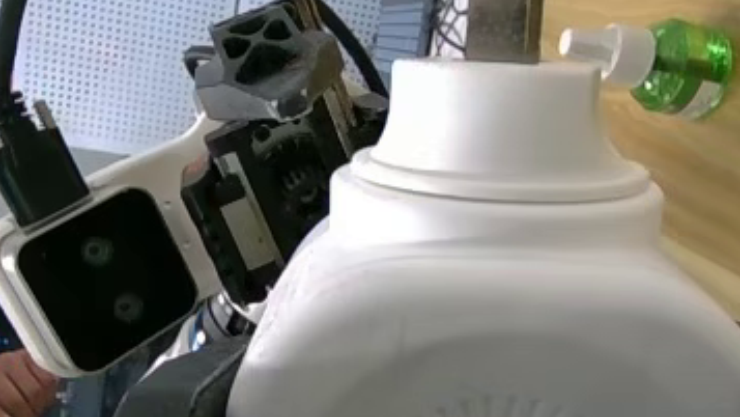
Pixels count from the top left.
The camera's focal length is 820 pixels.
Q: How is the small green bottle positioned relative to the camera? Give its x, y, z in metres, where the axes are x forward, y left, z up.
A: 0.373, -0.120, 0.094
